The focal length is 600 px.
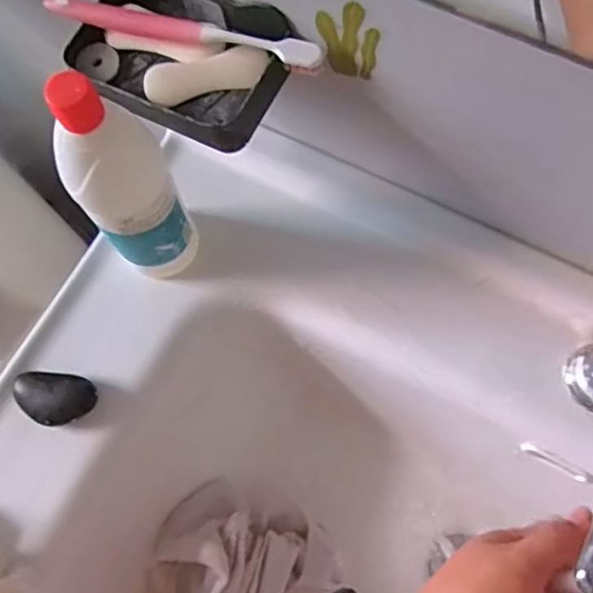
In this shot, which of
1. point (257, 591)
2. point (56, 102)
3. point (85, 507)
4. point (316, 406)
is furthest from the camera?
point (316, 406)

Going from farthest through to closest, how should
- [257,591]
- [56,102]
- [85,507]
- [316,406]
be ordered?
[316,406] → [257,591] → [85,507] → [56,102]

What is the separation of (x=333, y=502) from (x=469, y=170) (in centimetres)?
32.1

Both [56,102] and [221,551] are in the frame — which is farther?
[221,551]

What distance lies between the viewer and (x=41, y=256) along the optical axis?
90.7 centimetres

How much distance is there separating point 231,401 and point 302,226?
0.17m

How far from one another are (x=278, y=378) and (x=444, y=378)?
0.15 metres

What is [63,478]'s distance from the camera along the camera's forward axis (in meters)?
0.45

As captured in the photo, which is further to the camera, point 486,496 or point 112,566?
point 486,496

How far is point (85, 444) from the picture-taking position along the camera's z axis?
1.483ft

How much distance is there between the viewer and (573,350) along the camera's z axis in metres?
0.46

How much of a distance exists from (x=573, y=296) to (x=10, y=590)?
449 mm

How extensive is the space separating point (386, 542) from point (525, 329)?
241mm

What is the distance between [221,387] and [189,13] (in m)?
0.30

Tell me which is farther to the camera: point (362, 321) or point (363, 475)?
point (363, 475)

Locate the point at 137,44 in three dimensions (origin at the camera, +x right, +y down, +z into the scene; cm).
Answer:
(-10.8, -17.0, 40.5)

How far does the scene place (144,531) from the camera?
0.50 metres

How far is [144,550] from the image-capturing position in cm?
50.2

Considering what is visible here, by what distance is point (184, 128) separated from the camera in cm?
37.5

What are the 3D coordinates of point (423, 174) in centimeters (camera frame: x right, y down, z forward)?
(9.6, -9.3, 45.6)

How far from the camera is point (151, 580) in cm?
50.7

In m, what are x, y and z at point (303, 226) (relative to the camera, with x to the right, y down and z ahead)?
(0.006, -0.058, 0.495)

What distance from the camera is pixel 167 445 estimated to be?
1.657 ft
